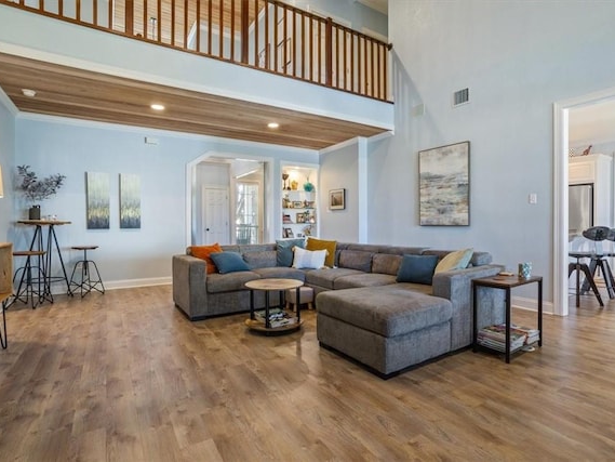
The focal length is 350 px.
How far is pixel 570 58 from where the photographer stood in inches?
145

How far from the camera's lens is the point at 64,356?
287 cm

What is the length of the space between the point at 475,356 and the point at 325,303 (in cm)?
127

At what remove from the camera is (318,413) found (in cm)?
196

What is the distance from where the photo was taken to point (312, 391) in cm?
223

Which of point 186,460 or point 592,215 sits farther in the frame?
point 592,215

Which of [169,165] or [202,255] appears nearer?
[202,255]

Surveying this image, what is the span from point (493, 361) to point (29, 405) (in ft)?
10.3

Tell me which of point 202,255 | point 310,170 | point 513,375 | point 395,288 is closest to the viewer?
point 513,375

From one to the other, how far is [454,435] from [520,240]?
3.18m

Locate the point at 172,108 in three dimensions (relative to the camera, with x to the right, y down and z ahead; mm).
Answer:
(-1845, -1674, 4816)

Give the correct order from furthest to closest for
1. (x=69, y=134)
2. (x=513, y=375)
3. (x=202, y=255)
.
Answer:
(x=69, y=134) > (x=202, y=255) > (x=513, y=375)

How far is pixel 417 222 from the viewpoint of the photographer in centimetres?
543

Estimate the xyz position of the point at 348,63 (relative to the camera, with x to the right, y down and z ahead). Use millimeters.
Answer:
(785, -3176, 6560)

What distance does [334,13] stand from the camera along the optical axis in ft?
22.1

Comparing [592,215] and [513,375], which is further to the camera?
[592,215]

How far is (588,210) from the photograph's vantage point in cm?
611

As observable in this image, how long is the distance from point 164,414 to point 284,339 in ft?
4.54

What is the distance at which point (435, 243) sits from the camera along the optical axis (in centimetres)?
519

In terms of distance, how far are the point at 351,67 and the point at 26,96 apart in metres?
4.29

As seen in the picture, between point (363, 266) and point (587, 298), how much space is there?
3.11 m

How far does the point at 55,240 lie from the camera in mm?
5257

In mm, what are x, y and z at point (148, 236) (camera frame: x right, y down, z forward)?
(-2676, 90, 5952)
